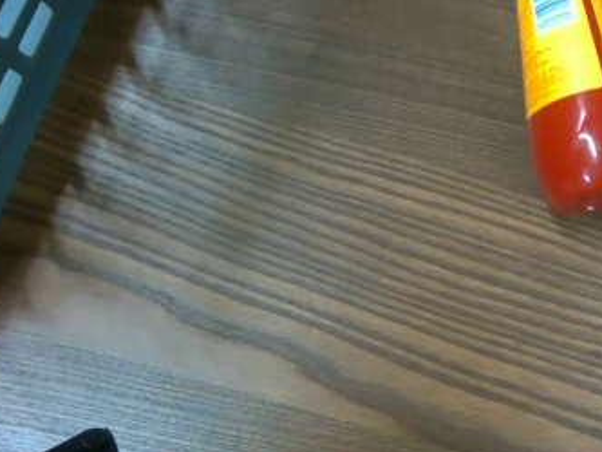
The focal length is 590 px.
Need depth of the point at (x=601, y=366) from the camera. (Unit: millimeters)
303
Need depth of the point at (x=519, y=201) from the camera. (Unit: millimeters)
321
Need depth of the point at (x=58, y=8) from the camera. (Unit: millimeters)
329
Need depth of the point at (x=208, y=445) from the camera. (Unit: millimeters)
333
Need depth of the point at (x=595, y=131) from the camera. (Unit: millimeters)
265
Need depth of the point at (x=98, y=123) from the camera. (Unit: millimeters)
364
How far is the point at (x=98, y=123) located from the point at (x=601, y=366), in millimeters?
318
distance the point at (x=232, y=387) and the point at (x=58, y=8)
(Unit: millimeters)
217
